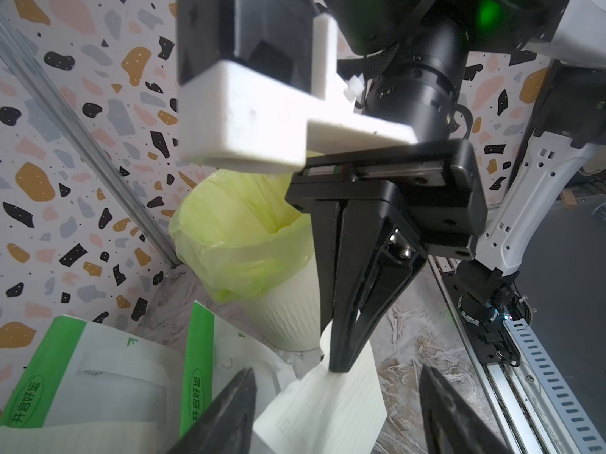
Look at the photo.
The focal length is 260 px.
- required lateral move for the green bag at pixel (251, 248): Left.
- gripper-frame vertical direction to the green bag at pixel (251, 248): Down.
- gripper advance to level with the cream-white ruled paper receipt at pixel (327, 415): 11 millimeters.
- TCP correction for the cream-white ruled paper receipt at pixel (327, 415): Left: 6 millimeters and down: 39 millimeters.
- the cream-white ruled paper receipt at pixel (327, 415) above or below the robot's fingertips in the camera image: Below.
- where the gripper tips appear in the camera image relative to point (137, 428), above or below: Above.
